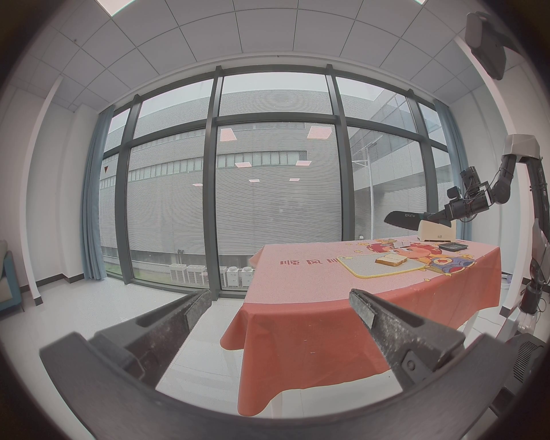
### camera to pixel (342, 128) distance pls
The camera is 1.42 metres from pixel (342, 128).

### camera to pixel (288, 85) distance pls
1.50 metres.

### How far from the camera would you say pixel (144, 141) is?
1.49 metres.

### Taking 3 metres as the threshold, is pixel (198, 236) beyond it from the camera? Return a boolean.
False

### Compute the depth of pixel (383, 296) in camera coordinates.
Roughly 0.24 metres.

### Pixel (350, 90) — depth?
It's roughly 1.51 metres from the lens.

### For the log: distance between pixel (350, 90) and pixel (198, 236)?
Close to 2.71 metres.

